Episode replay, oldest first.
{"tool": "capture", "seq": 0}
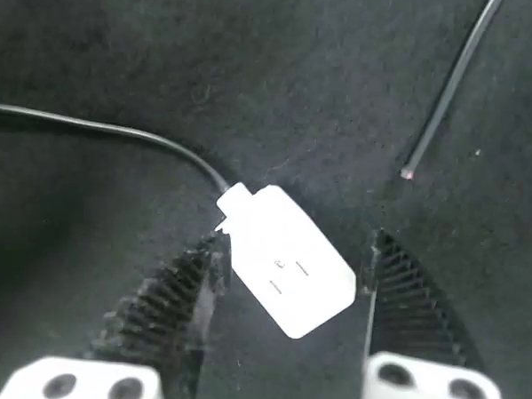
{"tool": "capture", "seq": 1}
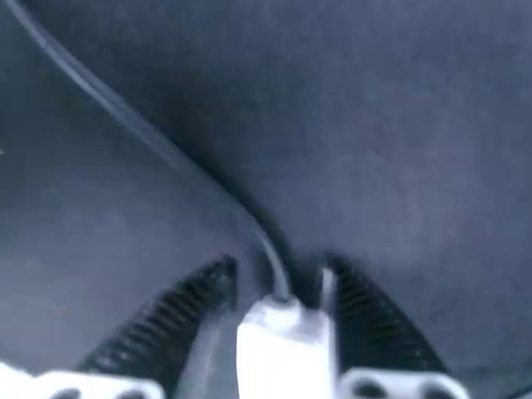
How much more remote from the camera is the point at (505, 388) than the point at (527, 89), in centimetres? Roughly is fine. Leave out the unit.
7
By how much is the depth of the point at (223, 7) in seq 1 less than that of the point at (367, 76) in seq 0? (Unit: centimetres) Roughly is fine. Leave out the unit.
6
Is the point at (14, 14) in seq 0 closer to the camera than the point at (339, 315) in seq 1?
no
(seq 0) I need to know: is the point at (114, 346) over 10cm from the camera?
no
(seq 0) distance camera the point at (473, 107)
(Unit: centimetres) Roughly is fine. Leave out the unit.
14
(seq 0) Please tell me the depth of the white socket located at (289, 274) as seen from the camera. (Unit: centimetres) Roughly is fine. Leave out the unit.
14
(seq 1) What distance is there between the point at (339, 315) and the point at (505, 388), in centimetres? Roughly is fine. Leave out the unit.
9
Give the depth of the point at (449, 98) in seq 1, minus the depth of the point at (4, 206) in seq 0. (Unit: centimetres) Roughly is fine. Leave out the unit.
-7
